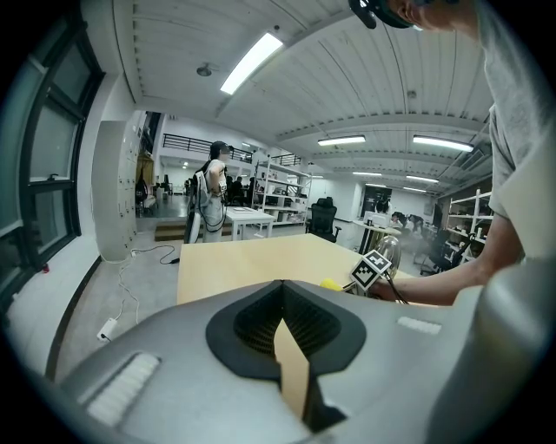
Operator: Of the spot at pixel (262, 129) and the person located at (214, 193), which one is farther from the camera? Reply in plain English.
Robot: The spot at pixel (262, 129) is more distant.
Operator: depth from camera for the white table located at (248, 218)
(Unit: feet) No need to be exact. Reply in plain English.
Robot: 5 feet.
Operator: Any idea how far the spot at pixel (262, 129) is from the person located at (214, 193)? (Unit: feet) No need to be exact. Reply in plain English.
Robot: approx 10 feet
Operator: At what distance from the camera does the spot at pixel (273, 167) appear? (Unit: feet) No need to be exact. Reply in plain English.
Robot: I'd say 12 feet.
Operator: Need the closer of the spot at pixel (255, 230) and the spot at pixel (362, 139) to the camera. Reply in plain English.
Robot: That would be the spot at pixel (362, 139).
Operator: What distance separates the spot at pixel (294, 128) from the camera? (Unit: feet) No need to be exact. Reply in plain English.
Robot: I'd say 10 feet.
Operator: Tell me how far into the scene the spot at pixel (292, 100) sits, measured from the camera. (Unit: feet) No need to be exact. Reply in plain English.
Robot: 6 feet or so.
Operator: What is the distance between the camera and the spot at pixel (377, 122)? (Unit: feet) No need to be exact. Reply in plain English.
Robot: 6 feet, roughly.
